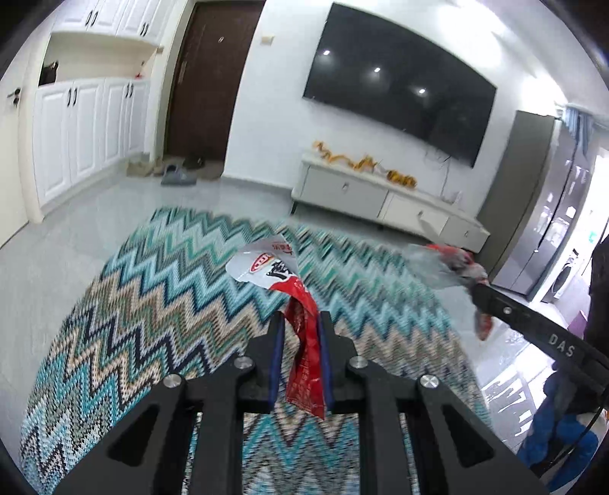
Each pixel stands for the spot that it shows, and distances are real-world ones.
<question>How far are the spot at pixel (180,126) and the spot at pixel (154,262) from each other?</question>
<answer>The Euclidean distance from the spot at pixel (180,126) to the spot at pixel (154,262) measures 2.51 meters.</answer>
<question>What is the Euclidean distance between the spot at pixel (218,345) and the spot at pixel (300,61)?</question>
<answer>The estimated distance from the spot at pixel (300,61) to the spot at pixel (218,345) is 1.84 meters.</answer>
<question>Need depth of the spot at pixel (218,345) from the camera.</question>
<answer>The camera sees the spot at pixel (218,345) at a depth of 0.24 meters.</answer>
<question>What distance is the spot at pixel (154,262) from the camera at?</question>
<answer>Seen from the camera, the spot at pixel (154,262) lies at a depth of 0.31 meters.</answer>
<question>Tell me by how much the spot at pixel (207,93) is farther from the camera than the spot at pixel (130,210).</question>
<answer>The extra depth of the spot at pixel (207,93) over the spot at pixel (130,210) is 0.65 meters.</answer>
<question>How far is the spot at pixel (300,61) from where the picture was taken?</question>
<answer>Measured from the camera, the spot at pixel (300,61) is 1.26 meters away.</answer>
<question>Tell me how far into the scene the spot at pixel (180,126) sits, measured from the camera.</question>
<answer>The camera sees the spot at pixel (180,126) at a depth of 2.04 meters.</answer>
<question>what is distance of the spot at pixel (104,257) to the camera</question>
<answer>The distance between the lens and the spot at pixel (104,257) is 0.85 meters.</answer>
